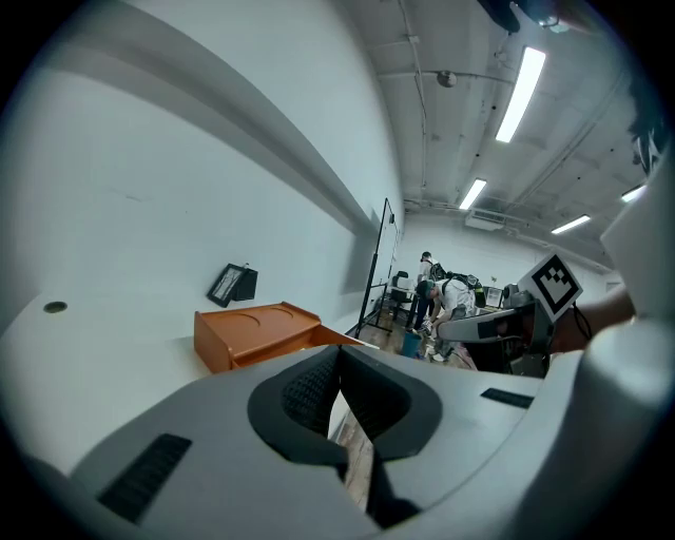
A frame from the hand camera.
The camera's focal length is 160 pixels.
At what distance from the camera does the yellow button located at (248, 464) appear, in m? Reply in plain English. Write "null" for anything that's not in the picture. null
If you measured from the camera, would the container located at (253, 328) or the spot at pixel (389, 182) be closer? Reply in plain English. Write "null" for anything that's not in the picture. Comparing the container located at (253, 328) with the spot at pixel (389, 182), the nearer to the camera is the container located at (253, 328).
For my depth test, please say which of the spot at pixel (299, 262) and the spot at pixel (389, 154) is the farther object. Reply in plain English. Between the spot at pixel (299, 262) and the spot at pixel (389, 154), the more distant from the lens is the spot at pixel (389, 154).
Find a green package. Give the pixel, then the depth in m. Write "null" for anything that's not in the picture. null
